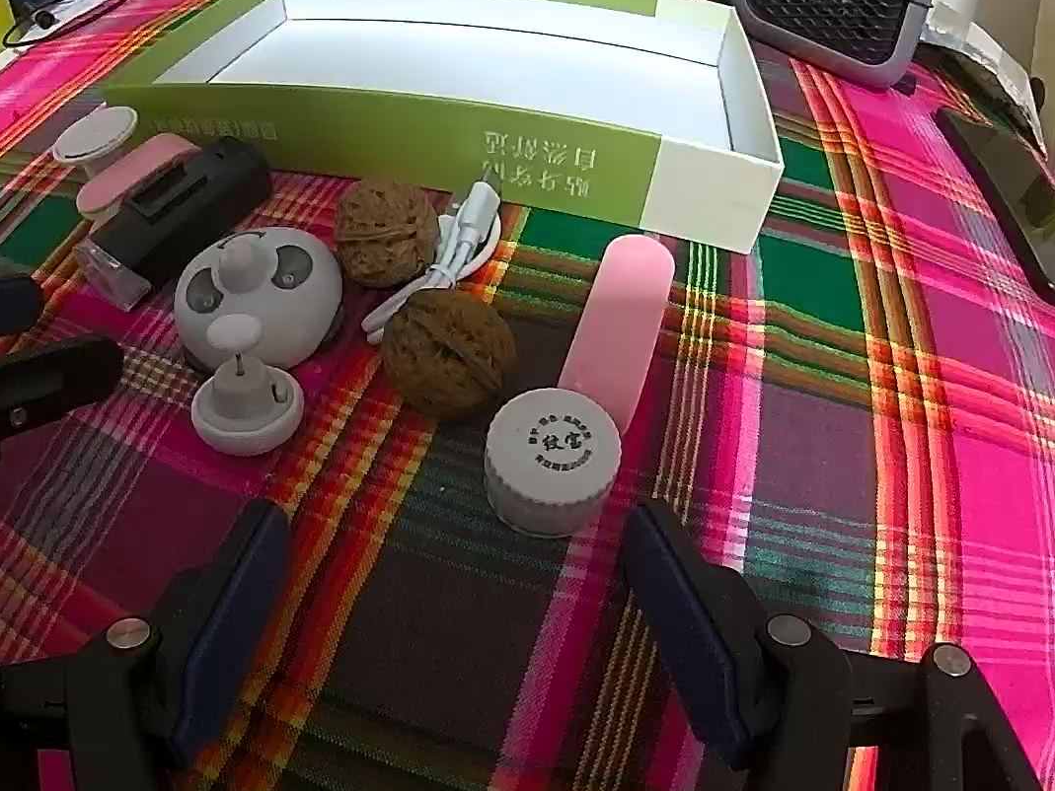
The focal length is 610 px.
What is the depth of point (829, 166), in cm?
21.1
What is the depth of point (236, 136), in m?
0.196
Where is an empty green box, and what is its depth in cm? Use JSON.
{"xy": [417, 129], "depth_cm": 17.5}
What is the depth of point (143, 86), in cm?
18.6
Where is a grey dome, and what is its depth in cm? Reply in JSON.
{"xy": [260, 292], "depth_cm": 14.5}
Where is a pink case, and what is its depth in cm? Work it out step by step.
Position in the image: (620, 326)
Edge pixels: (581, 315), (658, 342)
Span in the image = √((658 − 581)² + (342 − 315)²) = 82 px
Physical span ≈ 1.8 cm
Depth = focal length × physical span / span in the image = 610 × 1.8 / 82 = 13.4 cm
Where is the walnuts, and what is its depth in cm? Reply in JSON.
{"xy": [447, 351], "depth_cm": 12.9}
